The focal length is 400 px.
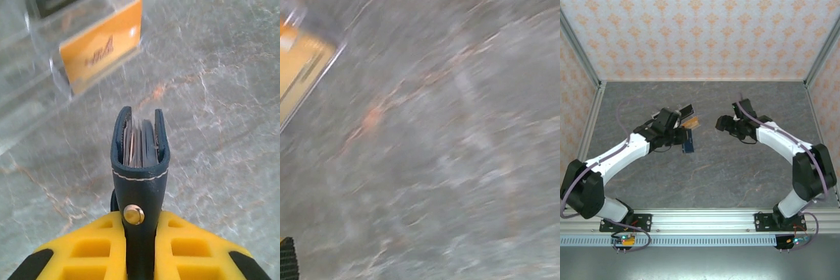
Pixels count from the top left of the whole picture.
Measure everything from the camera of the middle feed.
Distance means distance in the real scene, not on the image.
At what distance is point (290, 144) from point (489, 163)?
0.14 meters

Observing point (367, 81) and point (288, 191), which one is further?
point (288, 191)

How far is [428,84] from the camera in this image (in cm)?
21.4

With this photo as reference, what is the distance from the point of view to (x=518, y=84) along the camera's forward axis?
7.42 inches

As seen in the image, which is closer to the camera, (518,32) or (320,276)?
(518,32)

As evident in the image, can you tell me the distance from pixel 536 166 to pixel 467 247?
0.06 meters

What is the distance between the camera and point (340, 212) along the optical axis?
253 mm

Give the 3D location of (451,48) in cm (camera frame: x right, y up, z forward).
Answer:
(1.7, 4.8, 20.5)

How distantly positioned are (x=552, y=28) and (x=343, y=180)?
0.493ft

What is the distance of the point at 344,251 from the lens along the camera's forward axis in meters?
0.25

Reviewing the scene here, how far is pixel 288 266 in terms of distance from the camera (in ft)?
0.31

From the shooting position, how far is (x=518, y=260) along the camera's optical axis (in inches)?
7.72

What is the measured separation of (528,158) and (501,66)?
46mm

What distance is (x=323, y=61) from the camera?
0.24m

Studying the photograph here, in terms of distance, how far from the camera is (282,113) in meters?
0.27

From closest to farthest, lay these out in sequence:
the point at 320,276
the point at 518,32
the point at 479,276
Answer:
the point at 518,32 → the point at 479,276 → the point at 320,276

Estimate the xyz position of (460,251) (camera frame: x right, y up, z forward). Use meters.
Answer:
(0.021, -0.057, 0.212)

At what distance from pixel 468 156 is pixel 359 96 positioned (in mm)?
77

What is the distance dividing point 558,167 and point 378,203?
106mm

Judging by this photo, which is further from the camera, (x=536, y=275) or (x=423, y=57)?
(x=423, y=57)

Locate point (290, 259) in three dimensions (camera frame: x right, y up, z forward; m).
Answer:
(-0.030, -0.027, 0.095)

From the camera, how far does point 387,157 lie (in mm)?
231

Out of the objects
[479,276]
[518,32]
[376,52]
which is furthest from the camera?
[376,52]
